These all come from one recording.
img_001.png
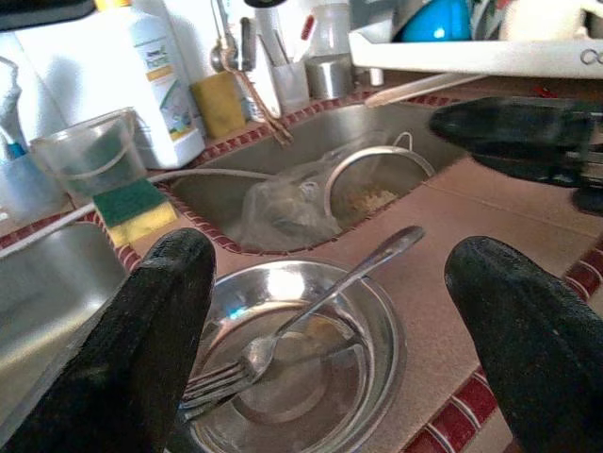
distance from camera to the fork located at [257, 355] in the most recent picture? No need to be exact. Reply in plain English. Looks like 224 mm.
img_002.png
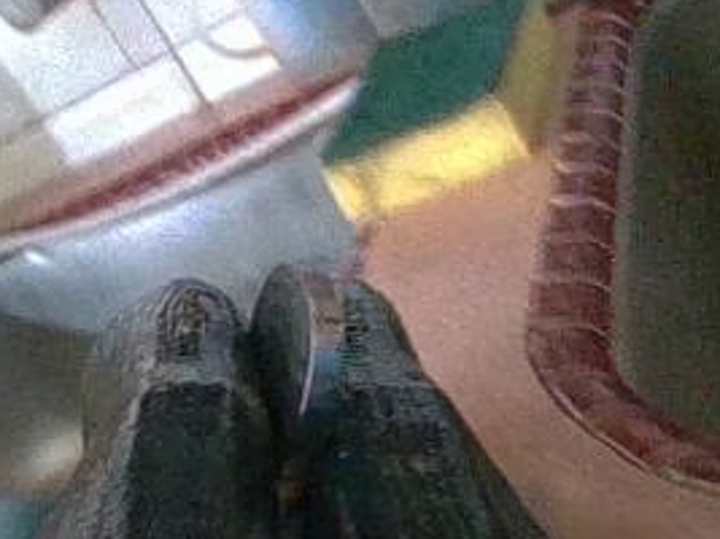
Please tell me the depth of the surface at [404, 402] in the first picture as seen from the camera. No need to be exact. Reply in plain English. About 186 mm.
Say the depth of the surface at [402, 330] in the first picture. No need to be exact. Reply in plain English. Around 205 mm.
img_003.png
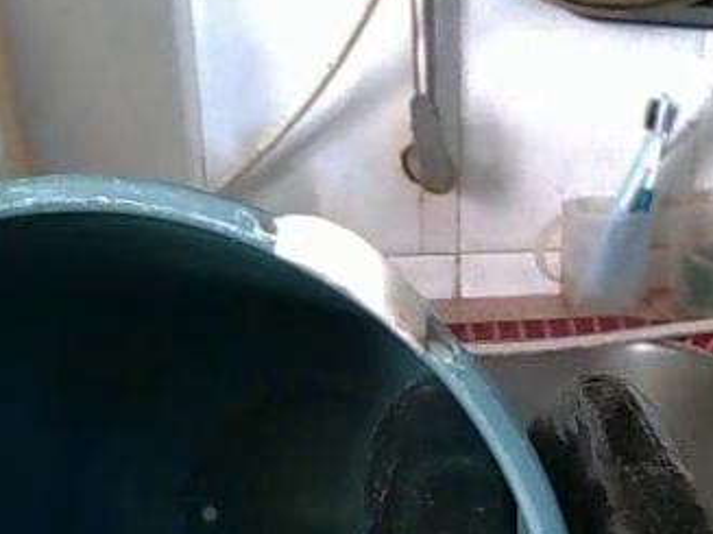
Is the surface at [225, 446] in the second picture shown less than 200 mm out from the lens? Yes
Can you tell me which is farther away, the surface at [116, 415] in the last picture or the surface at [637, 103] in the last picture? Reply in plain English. Farther: the surface at [637, 103] in the last picture
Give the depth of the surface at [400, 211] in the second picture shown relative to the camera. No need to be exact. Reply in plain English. The camera is 363 mm from the surface at [400, 211] in the second picture shown.
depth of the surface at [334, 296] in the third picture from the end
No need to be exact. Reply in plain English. 237 mm from the camera.
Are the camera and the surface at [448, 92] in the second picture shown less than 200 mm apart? No
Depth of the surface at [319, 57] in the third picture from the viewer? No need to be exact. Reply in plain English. About 642 mm from the camera.
